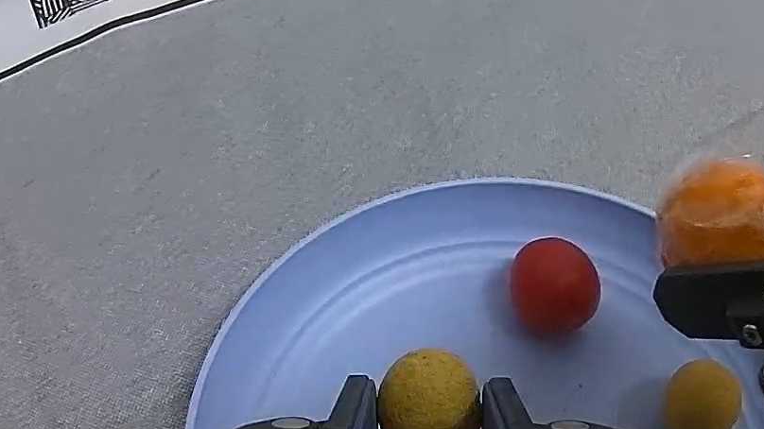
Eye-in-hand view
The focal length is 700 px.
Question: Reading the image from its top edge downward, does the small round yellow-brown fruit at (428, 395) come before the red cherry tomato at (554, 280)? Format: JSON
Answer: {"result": "no"}

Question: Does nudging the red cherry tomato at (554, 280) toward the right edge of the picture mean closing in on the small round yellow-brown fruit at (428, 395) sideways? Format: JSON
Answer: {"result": "no"}

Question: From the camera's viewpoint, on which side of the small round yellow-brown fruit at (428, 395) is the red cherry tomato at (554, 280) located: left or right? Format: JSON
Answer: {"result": "right"}

